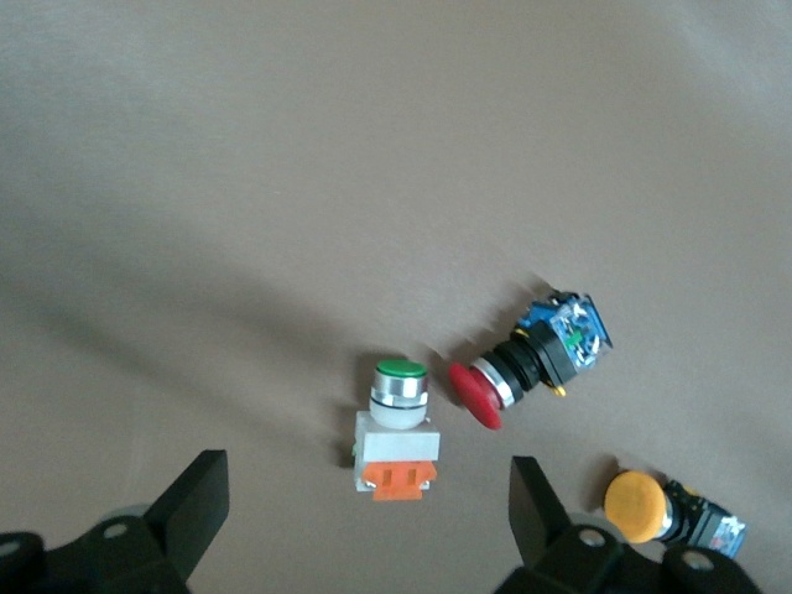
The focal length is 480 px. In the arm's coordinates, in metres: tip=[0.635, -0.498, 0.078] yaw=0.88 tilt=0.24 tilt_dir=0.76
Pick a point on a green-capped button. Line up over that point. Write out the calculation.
Green-capped button: pixel (397, 368)
Going straight down, the gripper lands at: (341, 408)
Offset right in the image ≈ 0.026 m
Offset up in the image ≈ 0.022 m
Image right, in the arm's axes = (cos(yaw), sin(yaw)) = (cos(0.88), sin(0.88)) = (0.637, 0.771)
Image up, in the arm's axes = (-sin(yaw), cos(yaw)) = (-0.771, 0.637)
Move = offset right * image right + offset up * image up = 0.026 * (0.637, 0.771) + 0.022 * (-0.771, 0.637) = (0.000, 0.034) m
New position = tip + move = (0.635, -0.498) + (0.000, 0.034) = (0.635, -0.464) m
Length of the move = sqrt(0.000^2 + 0.034^2) = 0.034 m
Already lined up (within 0.02 m)? 0.034 >= 0.02, so no
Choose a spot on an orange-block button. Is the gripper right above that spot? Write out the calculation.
Orange-block button: pixel (397, 482)
Going straight down, the gripper lands at: (341, 408)
Offset right in the image ≈ 0.022 m
Offset up in the image ≈ -0.030 m
Image right, in the arm's axes = (cos(yaw), sin(yaw)) = (cos(0.88), sin(0.88)) = (0.637, 0.771)
Image up, in the arm's axes = (-sin(yaw), cos(yaw)) = (-0.771, 0.637)
Move = offset right * image right + offset up * image up = 0.022 * (0.637, 0.771) + (-0.030) * (-0.771, 0.637) = (0.037, -0.002) m
New position = tip + move = (0.635, -0.498) + (0.037, -0.002) = (0.672, -0.500) m
Length of the move = sqrt(0.037^2 + (-0.002)^2) = 0.037 m
Lined up (within 0.02 m)? 0.037 >= 0.02, so no
